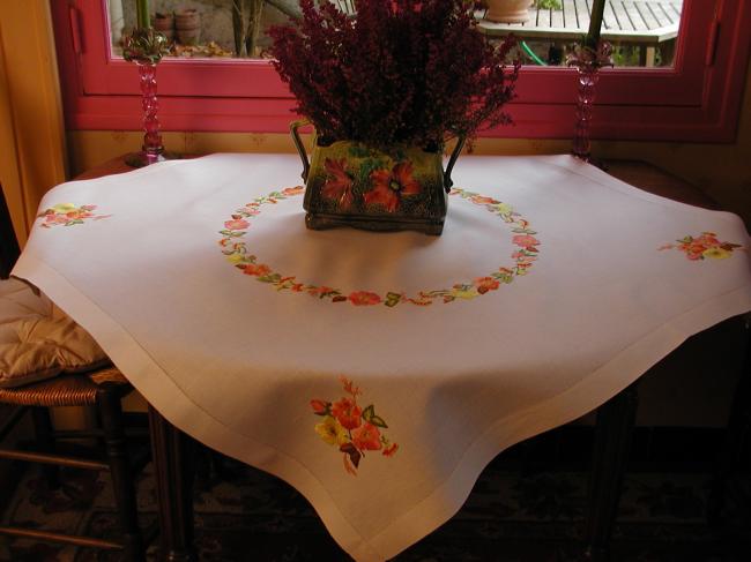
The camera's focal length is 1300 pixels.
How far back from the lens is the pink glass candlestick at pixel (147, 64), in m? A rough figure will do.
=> 2.3 meters
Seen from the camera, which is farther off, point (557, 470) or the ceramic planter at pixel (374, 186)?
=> point (557, 470)
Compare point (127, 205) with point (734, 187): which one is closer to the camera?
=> point (127, 205)
